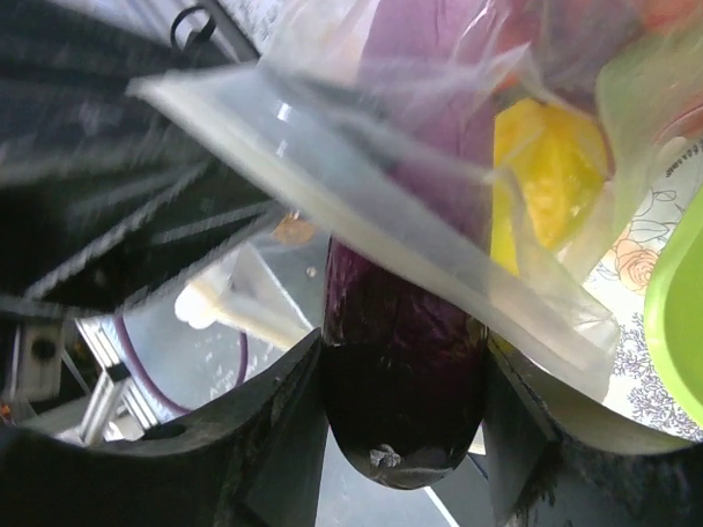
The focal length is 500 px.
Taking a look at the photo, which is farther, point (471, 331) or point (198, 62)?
point (471, 331)

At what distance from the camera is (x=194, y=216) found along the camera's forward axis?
11.2 centimetres

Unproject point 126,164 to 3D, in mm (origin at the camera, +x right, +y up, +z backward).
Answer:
(-35, 16, -84)

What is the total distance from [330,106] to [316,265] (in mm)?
337

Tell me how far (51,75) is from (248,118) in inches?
1.14

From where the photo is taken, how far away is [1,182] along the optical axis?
0.253ft

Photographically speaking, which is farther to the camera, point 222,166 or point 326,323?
point 326,323

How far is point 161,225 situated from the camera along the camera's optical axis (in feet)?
0.38

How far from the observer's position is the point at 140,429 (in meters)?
0.77

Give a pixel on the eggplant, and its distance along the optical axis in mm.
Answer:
(399,424), 114 mm

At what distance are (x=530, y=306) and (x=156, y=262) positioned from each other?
90 millimetres

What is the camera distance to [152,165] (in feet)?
0.29

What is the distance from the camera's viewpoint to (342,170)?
96mm

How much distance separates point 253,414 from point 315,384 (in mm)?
32

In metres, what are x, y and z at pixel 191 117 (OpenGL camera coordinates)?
(-0.026, 0.024, -0.084)

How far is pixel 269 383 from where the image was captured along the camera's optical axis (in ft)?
0.32

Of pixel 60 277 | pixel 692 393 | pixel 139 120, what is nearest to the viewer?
pixel 139 120

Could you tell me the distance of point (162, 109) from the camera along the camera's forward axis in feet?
0.28
